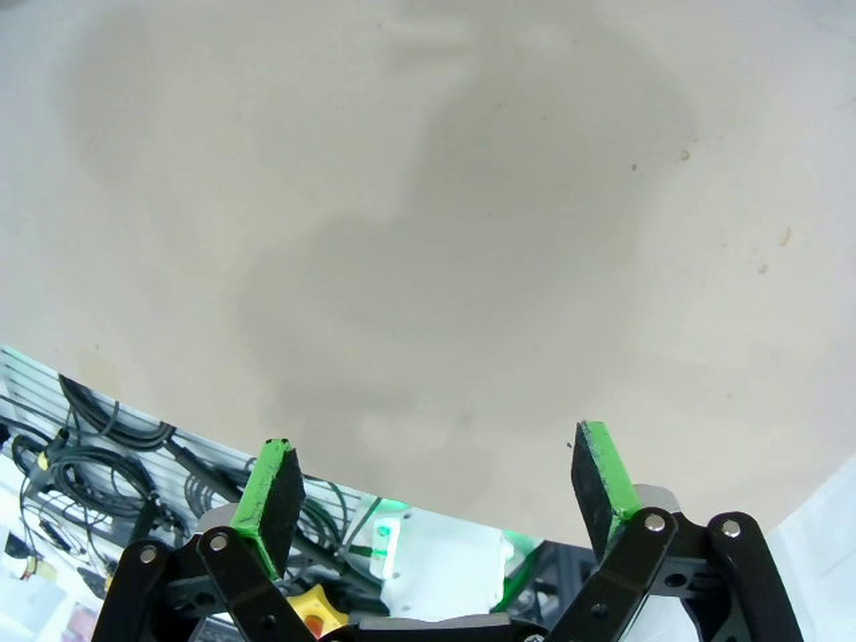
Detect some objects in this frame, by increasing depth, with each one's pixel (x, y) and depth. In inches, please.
- black cable bundle: [83, 404], 20.7 in
- black cable bundle: [70, 478], 24.5 in
- yellow emergency stop button: [313, 607], 26.0 in

